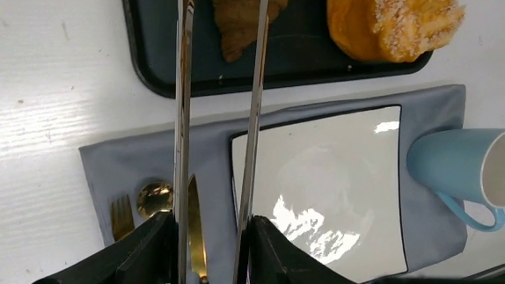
**Question:** If the gripper moves 30 cm in the direction it points, is it still short of the plate @ (329, 171), or not? Return JSON.
**Answer:** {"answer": false}

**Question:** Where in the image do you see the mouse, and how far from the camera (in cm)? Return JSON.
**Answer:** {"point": null, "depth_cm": null}

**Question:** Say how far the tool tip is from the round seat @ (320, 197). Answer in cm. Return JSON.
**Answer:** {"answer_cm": null}

